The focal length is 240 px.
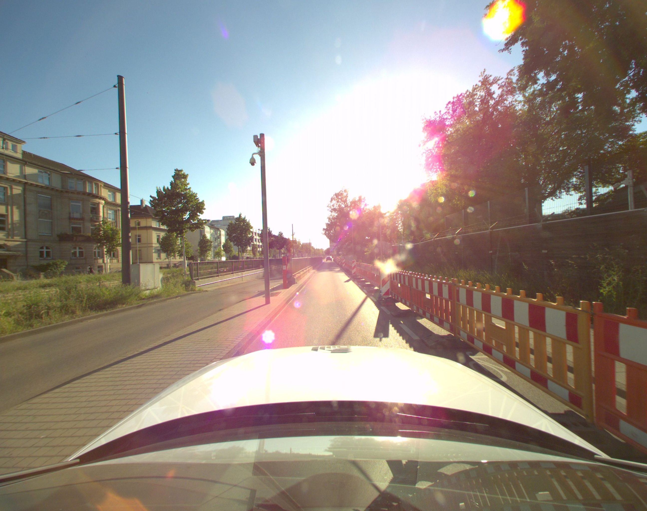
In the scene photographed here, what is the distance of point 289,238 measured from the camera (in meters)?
54.7

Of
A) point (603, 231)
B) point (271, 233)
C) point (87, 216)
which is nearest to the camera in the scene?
point (603, 231)

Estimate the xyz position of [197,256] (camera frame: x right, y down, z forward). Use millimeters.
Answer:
(-42046, 702, 77731)

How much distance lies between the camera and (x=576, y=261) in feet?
20.5

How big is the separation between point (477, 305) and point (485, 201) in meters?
31.8

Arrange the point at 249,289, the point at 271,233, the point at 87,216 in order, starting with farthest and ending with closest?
the point at 87,216, the point at 271,233, the point at 249,289

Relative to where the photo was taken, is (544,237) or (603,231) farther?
(544,237)

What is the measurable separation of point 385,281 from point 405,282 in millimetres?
1354

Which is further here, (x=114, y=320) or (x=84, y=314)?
(x=84, y=314)

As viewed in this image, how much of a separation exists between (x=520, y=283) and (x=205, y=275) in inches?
651

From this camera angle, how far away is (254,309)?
666 cm

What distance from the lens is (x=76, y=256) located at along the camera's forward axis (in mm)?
44408

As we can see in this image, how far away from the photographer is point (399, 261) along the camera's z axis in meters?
20.2

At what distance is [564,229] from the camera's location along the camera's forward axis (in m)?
6.51

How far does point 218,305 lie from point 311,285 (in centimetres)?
553

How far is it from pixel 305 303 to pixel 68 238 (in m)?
50.6

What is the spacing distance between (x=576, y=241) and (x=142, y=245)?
71.5 m

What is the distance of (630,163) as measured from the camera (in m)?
7.10

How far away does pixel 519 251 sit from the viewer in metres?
8.15

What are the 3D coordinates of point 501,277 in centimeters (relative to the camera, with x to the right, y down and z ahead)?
(578, 76, 806)

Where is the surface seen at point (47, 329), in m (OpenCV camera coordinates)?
(-6.42, 1.70, 5.54)

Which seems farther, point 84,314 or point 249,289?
point 249,289

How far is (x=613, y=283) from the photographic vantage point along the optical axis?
179 inches
